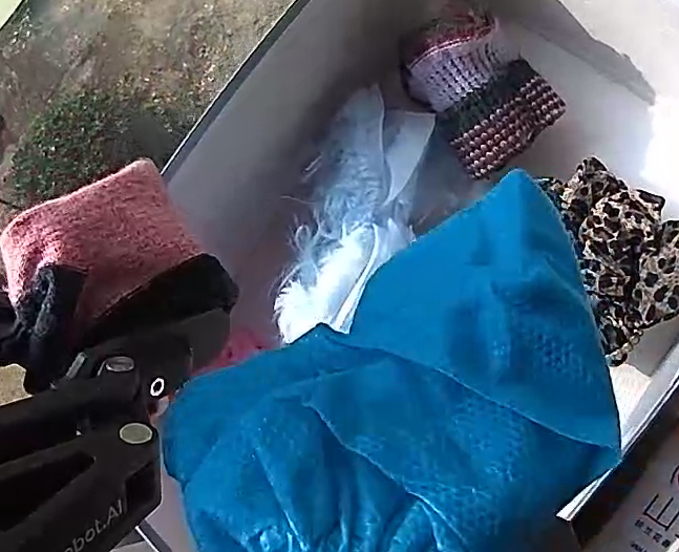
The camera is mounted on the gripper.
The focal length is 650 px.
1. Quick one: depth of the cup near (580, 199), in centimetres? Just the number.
not visible
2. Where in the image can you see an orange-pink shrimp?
orange-pink shrimp not found
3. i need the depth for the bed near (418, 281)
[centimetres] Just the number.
no bed in view
